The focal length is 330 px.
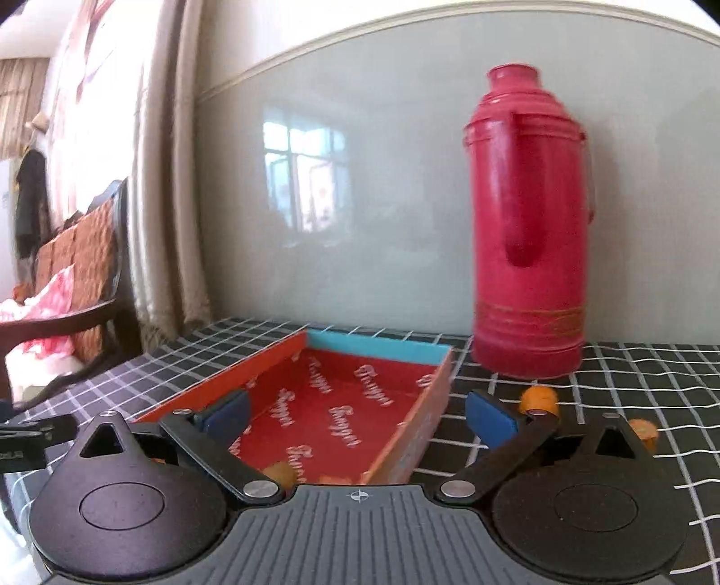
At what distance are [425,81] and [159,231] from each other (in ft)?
1.900

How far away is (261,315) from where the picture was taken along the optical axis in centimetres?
69.1

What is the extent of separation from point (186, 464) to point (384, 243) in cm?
49.5

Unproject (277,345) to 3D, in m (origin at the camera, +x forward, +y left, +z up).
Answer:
(0.329, 0.079, -0.036)

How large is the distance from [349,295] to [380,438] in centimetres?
34.8

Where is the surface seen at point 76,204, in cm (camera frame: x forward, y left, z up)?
(132.2, 156.8, 58.6)

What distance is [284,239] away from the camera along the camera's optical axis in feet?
2.043

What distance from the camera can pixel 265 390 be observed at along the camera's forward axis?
1.032 feet

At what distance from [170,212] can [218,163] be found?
0.156 m

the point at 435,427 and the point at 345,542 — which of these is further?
the point at 435,427

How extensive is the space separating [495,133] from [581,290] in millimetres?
191

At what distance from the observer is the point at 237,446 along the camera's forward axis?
25.6cm

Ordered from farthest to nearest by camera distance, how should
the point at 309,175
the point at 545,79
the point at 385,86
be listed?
the point at 309,175 → the point at 385,86 → the point at 545,79

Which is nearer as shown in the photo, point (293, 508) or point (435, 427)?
point (293, 508)

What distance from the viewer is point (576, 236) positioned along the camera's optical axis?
0.956 ft

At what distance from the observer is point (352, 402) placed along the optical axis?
1.051 ft

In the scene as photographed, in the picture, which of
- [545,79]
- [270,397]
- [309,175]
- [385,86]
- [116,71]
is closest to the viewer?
[270,397]

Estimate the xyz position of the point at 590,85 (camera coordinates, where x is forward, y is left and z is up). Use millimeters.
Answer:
(318, -343, 328)

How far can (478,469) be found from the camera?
0.062 meters

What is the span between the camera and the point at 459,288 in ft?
1.616

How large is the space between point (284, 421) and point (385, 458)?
0.157 metres

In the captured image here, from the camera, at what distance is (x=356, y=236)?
554 millimetres

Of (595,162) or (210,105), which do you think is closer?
(595,162)
